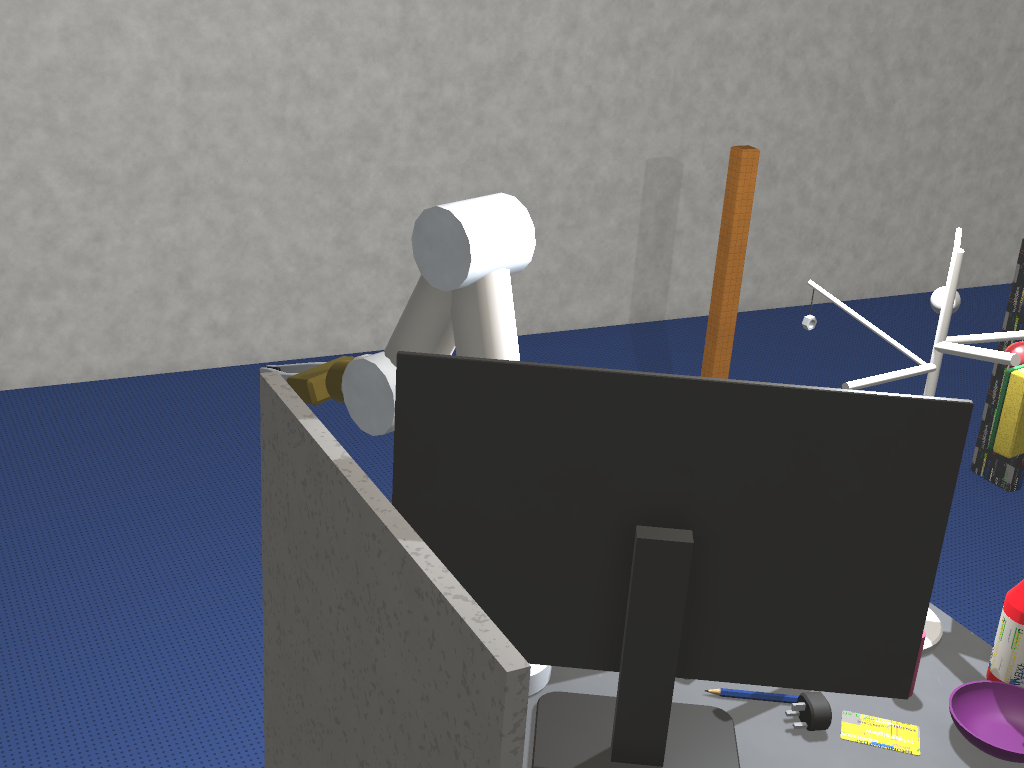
The range from the camera to the pencil seen at (754, 695) is 4.9 ft.
From the viewpoint of this photo, the charger seen at (811, 711) is 4.7 ft away.
In the comparison between point (849, 666) and point (83, 714), the closer to the camera is point (849, 666).
As for point (794, 436) and the card seen at (880, 733), the farther away is the card seen at (880, 733).
The distance between the camera and point (603, 64) comes out to 14.1 ft.
Point (367, 445) is at a depth of 12.0 ft.
For point (578, 531) versus point (732, 697), the deeper object is point (732, 697).
